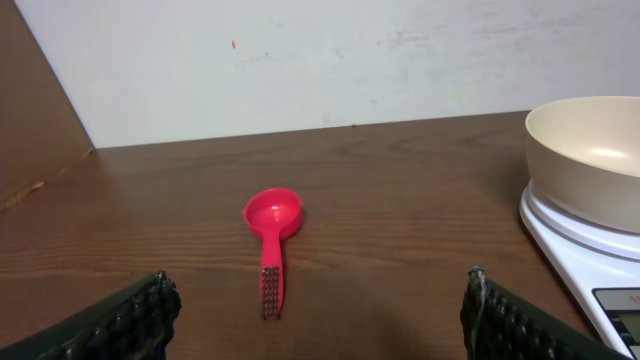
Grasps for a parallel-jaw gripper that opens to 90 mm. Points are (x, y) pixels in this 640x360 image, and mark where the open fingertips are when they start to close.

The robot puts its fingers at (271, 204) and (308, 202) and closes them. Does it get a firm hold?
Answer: No

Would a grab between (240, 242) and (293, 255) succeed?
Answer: Yes

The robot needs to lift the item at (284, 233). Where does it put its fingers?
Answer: [[251, 251], [295, 252]]

